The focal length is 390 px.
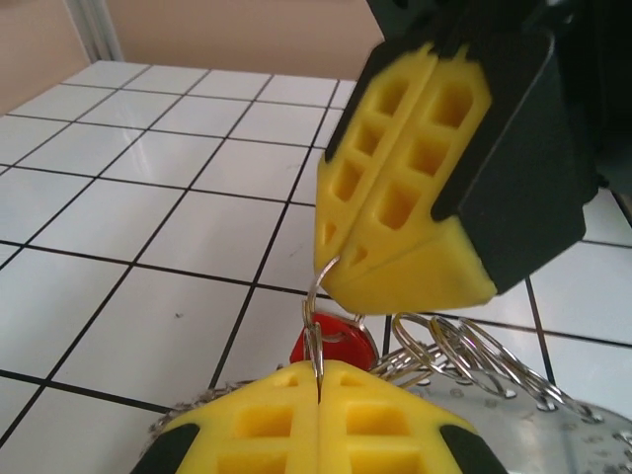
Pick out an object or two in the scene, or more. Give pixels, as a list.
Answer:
- red key (336, 341)
- keyring (310, 306)

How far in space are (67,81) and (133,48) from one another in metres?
0.143

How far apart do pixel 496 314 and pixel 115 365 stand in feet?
0.834

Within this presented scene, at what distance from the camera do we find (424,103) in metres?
0.090

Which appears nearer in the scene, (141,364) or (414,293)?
(414,293)

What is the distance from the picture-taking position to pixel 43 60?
1.889 feet

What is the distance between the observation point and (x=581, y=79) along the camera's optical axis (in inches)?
3.46

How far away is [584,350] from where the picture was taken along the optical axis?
9.84 inches

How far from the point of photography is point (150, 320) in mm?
268

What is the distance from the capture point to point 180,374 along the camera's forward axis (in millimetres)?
240

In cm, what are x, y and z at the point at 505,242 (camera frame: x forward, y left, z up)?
(8.7, -4.3, -0.1)

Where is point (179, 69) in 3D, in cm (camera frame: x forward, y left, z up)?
(60.2, 20.9, 26.3)

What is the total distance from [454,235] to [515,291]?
0.792ft

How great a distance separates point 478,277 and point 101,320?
0.262m

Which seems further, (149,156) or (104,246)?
(149,156)

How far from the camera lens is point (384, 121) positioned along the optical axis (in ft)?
0.324

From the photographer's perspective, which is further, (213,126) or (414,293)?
(213,126)

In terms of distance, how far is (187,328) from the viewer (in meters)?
0.263
